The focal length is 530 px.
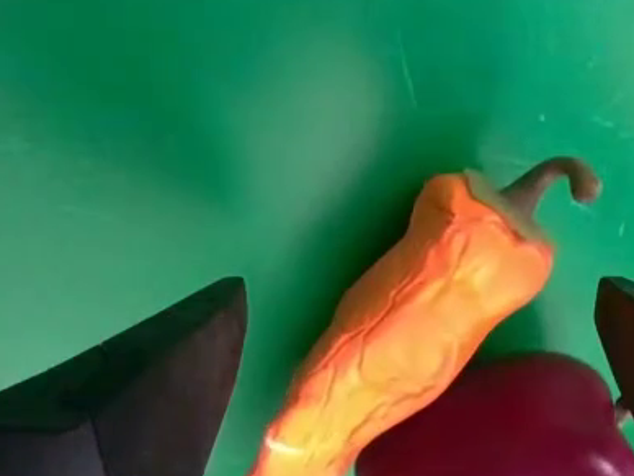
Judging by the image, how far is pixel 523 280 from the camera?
11.7cm

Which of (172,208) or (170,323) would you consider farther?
(172,208)

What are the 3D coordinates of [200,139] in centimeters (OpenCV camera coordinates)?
(-2.6, -2.2, 12.4)

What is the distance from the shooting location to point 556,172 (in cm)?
12.1

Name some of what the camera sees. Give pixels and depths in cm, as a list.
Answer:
- dark red fruit (494,447): 13.4 cm
- orange pepper (420,318): 12.3 cm

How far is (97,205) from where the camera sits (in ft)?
0.431

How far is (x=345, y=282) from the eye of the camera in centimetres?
15.3

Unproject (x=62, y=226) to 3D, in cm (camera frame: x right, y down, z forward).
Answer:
(-6.0, -0.3, 13.4)

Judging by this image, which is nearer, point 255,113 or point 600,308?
point 600,308

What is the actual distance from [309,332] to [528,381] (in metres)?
0.065

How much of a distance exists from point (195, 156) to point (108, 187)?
0.021 m

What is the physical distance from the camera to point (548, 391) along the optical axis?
141 mm

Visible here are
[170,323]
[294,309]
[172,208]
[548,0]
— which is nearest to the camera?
[170,323]

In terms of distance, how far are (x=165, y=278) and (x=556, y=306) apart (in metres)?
0.122

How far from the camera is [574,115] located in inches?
5.08

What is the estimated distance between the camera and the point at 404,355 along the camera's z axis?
0.126 metres

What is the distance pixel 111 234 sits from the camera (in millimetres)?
137

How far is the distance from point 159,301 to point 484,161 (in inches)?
3.74
